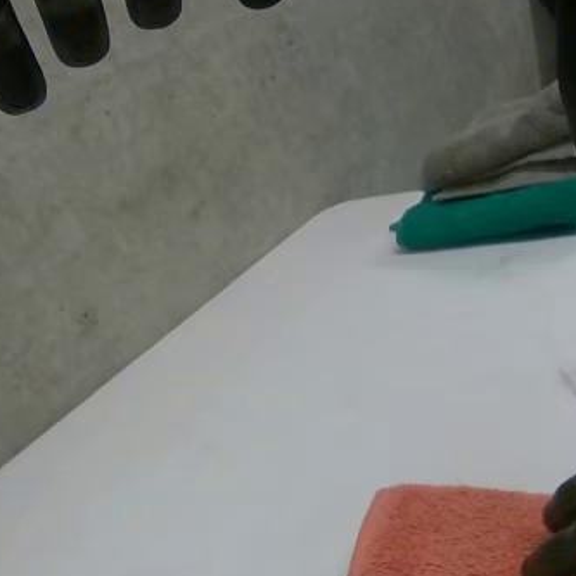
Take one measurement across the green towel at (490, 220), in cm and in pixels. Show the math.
True size: about 4.5 cm
Edge pixels: (488, 194), (493, 240)
Size in the image = sqrt((493 - 488)^2 + (240 - 194)^2) = 46 px
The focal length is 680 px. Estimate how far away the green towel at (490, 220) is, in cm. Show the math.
Distance = focal length * true size / size in the image = 680 * 4.5 / 46 = 66.5 cm
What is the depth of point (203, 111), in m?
0.890
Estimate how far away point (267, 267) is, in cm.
90.3
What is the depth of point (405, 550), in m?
0.302
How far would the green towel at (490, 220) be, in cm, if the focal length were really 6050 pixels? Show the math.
Distance = focal length * true size / size in the image = 6050 * 4.5 / 46 = 591.8 cm
